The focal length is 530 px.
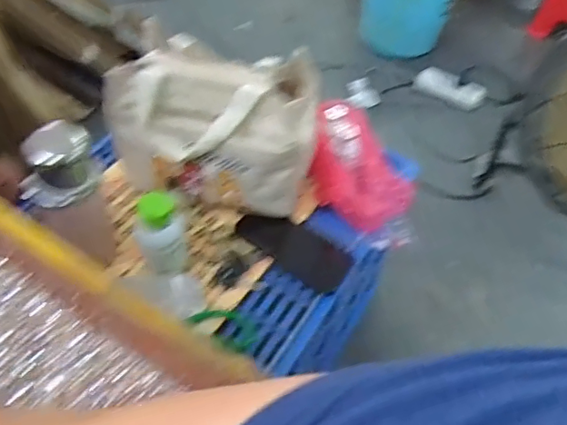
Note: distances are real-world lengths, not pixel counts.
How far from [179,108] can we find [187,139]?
44 mm

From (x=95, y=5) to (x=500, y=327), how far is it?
1258mm

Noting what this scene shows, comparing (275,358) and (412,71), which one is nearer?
(275,358)

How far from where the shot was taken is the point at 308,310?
27.85 inches

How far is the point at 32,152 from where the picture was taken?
564 mm

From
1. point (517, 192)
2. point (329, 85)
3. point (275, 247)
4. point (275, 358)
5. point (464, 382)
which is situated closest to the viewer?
point (464, 382)

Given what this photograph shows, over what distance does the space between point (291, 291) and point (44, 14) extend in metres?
0.921

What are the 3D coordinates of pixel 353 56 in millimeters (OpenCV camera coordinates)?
(293, -649, 2216)

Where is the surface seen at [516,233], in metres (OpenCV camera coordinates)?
(0.605, 0.055, 1.382)

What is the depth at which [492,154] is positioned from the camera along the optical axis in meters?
1.366

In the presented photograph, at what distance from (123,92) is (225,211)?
0.716ft

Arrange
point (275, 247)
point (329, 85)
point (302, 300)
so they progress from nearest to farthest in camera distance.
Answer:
1. point (302, 300)
2. point (275, 247)
3. point (329, 85)

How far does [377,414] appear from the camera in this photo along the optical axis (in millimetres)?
106

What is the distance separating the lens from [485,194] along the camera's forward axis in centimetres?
140.6

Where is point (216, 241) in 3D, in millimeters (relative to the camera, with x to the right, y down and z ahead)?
(-93, 40, 744)

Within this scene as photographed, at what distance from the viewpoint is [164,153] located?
0.704 meters

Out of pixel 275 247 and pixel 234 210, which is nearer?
pixel 234 210

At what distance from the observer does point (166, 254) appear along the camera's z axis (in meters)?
0.663

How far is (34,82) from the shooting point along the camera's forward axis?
121.8 centimetres

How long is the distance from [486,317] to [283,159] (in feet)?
2.499

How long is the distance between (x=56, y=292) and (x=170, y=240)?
0.970ft

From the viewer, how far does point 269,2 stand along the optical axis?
206.8 cm

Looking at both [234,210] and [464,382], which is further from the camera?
[234,210]
